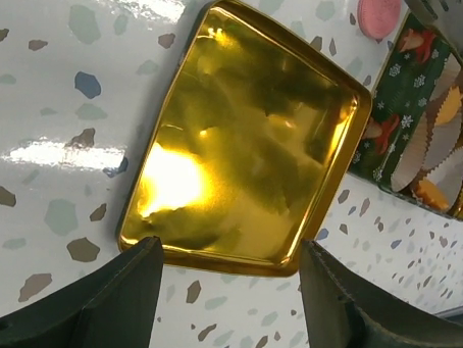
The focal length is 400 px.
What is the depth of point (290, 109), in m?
0.303
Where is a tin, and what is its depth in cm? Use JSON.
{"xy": [382, 126], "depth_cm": 33.6}
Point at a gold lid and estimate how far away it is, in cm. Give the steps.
Position in the image: (245, 156)
Edge pixels: (198, 267), (296, 36)
Apparent size = sqrt((296 - 198)^2 + (267 - 36)^2) = 251 px
True size: about 17.9 cm
Depth = focal length * true size / apparent size = 400 * 17.9 / 251 = 28.5 cm
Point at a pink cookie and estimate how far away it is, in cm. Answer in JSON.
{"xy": [379, 7], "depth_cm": 31.8}
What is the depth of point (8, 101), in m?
0.200
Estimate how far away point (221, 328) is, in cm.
34.5
